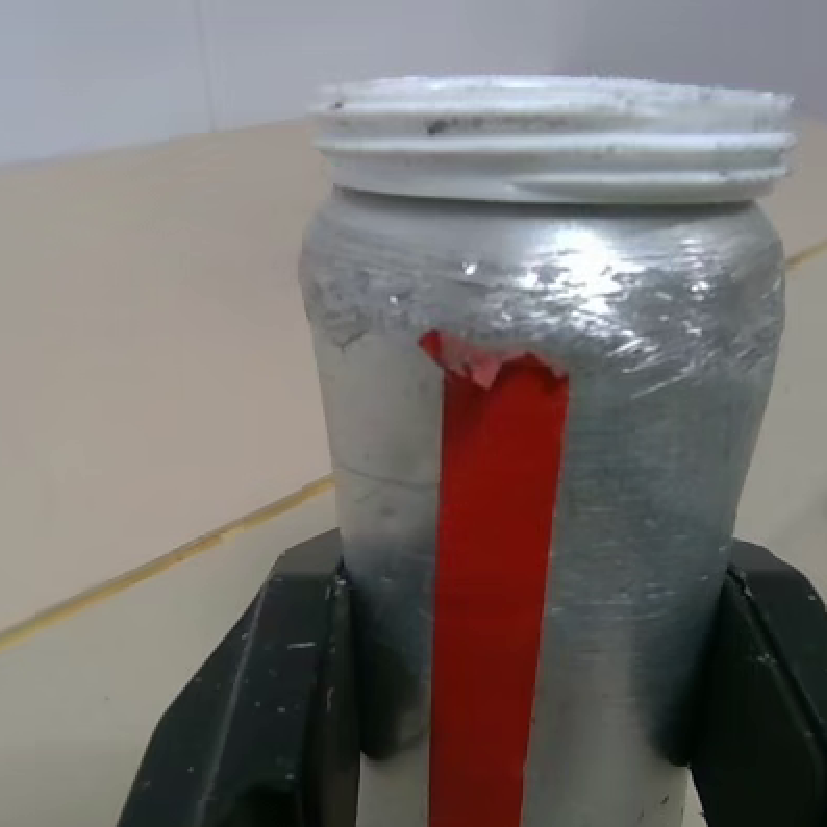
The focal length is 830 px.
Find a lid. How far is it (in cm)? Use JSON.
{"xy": [423, 136], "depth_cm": 6.1}
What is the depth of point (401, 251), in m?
0.06
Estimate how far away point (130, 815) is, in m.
0.06
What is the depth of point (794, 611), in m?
0.07
